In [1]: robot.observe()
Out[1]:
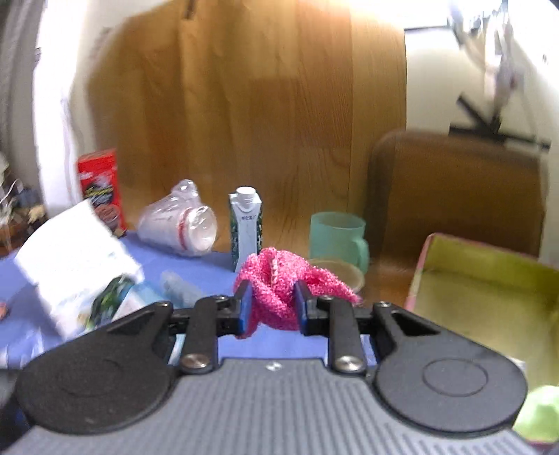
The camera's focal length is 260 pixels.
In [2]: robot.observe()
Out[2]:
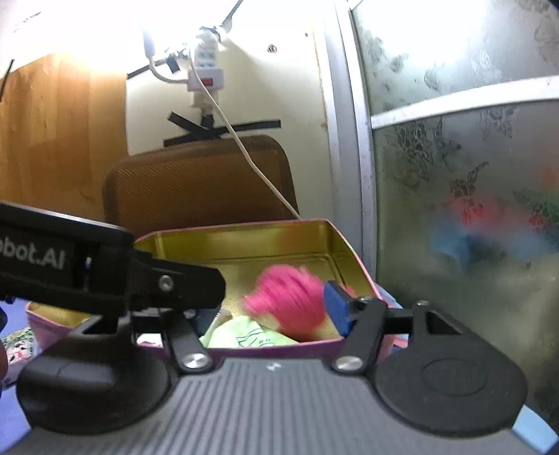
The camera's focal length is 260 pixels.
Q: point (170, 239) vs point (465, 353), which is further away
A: point (170, 239)
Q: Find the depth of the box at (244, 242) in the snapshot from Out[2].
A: 42.5cm
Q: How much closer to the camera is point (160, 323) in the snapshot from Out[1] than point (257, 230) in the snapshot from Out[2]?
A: 34.7cm
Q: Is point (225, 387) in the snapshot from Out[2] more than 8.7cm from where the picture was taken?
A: no
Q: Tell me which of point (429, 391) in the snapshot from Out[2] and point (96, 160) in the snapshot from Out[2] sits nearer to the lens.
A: point (429, 391) in the snapshot from Out[2]
